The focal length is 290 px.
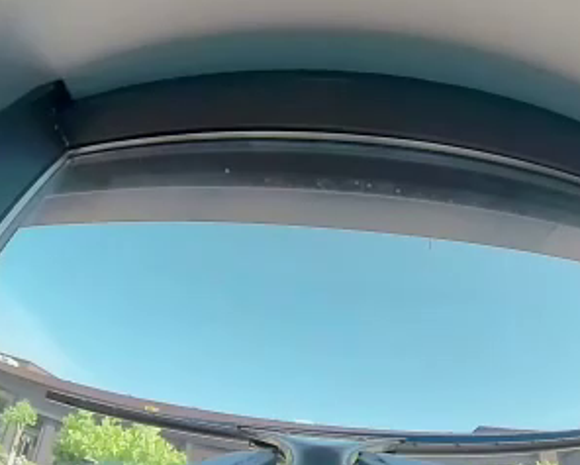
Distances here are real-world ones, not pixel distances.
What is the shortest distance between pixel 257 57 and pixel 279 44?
3.6 centimetres

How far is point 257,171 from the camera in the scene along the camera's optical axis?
510 millimetres

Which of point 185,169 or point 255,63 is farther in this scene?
point 185,169

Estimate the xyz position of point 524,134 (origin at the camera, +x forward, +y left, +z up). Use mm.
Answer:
(368, -338, 166)

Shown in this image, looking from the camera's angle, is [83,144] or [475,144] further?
[83,144]

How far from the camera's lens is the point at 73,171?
1.658 feet

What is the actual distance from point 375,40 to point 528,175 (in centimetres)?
29.7

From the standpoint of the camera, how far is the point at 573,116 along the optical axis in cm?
34.8

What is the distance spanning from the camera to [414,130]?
39.5cm

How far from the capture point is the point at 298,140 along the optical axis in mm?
429

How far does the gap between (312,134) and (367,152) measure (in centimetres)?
8.1

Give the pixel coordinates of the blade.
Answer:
(484, 444)

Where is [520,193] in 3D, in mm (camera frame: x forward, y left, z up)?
(412, -372, 84)

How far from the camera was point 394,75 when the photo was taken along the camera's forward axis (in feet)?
1.306

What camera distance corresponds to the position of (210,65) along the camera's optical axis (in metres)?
0.431

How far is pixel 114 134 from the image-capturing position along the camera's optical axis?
1.537 ft

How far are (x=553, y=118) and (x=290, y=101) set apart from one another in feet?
1.309
